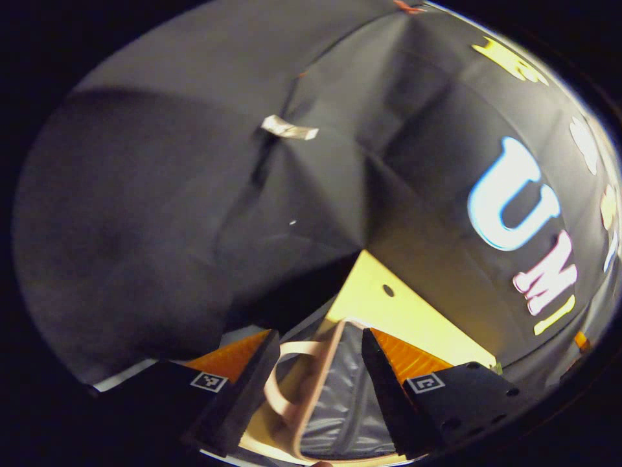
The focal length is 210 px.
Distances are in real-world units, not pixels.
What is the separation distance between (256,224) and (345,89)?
429 millimetres

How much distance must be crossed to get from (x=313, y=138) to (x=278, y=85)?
0.552 ft

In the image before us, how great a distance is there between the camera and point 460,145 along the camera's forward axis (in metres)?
0.379

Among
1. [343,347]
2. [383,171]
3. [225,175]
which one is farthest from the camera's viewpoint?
[383,171]

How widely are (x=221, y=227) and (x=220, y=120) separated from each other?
25.9cm

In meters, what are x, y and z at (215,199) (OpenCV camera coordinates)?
(-0.191, -0.078, 0.379)

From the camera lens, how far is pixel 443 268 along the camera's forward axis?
57.4 centimetres

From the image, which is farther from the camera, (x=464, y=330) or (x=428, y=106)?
(x=464, y=330)

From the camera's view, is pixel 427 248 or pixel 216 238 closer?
pixel 216 238

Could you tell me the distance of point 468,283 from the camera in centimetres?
54.0

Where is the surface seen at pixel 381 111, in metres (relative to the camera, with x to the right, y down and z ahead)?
(0.172, -0.349, 0.412)

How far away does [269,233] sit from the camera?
0.552 meters

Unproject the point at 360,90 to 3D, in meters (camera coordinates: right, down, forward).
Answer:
(0.111, -0.385, 0.369)

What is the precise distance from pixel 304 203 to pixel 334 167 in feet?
0.440

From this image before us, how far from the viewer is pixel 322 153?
1.527 ft

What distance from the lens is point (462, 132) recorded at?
35.6 cm

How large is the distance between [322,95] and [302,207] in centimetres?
33.3

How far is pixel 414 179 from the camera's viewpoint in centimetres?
49.7

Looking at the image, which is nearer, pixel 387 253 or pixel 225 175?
pixel 225 175

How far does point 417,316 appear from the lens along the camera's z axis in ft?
1.871

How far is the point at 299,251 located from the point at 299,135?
0.426 m

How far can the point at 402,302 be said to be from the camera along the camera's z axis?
59.2cm

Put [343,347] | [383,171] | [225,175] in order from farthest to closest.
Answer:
[383,171] → [225,175] → [343,347]
